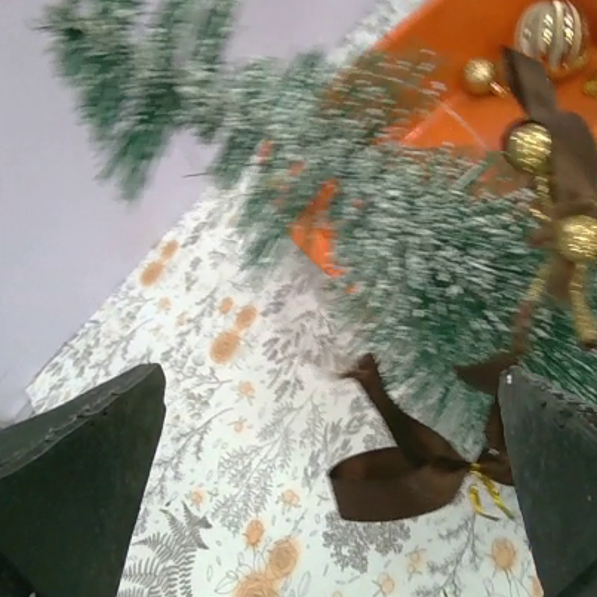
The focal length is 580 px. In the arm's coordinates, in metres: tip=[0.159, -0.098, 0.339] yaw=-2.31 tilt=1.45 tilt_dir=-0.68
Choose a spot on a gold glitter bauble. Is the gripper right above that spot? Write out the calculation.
Gold glitter bauble: at (581, 234)
Going straight down, the gripper lands at: (555, 557)
Gap right in the image ≈ 0.066 m
Gap up in the image ≈ 0.029 m
Image right, in the arm's axes = (cos(yaw), sin(yaw)) = (cos(-2.31), sin(-2.31)) = (-0.674, -0.739)
Image up, in the arm's axes = (-sin(yaw), cos(yaw)) = (0.739, -0.674)
Move = gap right × image right + gap up × image up = 0.066 × (-0.674, -0.739) + 0.029 × (0.739, -0.674) = (-0.023, -0.068) m
Goal = tip + move = (0.159, -0.098) + (-0.023, -0.068) = (0.136, -0.166) m
Distance to move = √((-0.023)² + (-0.068)²) = 0.072 m
Lined up (within 0.02 m)? 0.072 ≥ 0.02, so no
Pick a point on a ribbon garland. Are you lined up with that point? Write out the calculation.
Ribbon garland: at (588, 193)
Going straight down, the gripper lands at: (555, 557)
Gap right in the image ≈ 0.072 m
Gap up in the image ≈ 0.046 m
Image right, in the arm's axes = (cos(yaw), sin(yaw)) = (cos(-2.31), sin(-2.31)) = (-0.674, -0.739)
Image up, in the arm's axes = (-sin(yaw), cos(yaw)) = (0.739, -0.674)
Move = gap right × image right + gap up × image up = 0.072 × (-0.674, -0.739) + 0.046 × (0.739, -0.674) = (-0.015, -0.084) m
Goal = tip + move = (0.159, -0.098) + (-0.015, -0.084) = (0.144, -0.182) m
Distance to move = √((-0.015)² + (-0.084)²) = 0.085 m
Lined up (within 0.02 m)? 0.085 ≥ 0.02, so no
